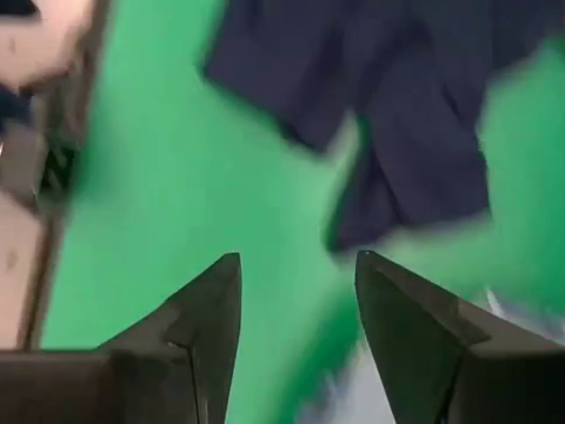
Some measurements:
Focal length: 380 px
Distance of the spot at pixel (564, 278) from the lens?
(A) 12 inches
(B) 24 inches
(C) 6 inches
(A)
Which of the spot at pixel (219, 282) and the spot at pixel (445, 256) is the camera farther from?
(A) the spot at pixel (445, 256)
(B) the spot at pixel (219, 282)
(A)
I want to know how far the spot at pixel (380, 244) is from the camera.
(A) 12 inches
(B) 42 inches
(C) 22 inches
(A)
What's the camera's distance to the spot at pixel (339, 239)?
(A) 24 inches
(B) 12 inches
(B)
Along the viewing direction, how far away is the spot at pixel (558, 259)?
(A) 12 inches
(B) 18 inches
(A)
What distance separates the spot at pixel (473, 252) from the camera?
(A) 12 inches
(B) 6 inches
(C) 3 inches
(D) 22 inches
(A)
